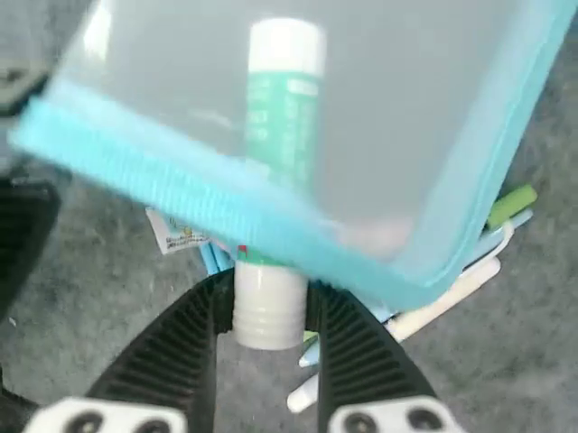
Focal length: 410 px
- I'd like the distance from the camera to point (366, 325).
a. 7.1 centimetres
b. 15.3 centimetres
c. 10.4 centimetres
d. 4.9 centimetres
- c
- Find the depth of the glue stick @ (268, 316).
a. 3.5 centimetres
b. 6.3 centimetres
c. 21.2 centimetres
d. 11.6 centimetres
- d
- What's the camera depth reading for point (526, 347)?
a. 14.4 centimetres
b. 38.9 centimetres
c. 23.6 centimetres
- c
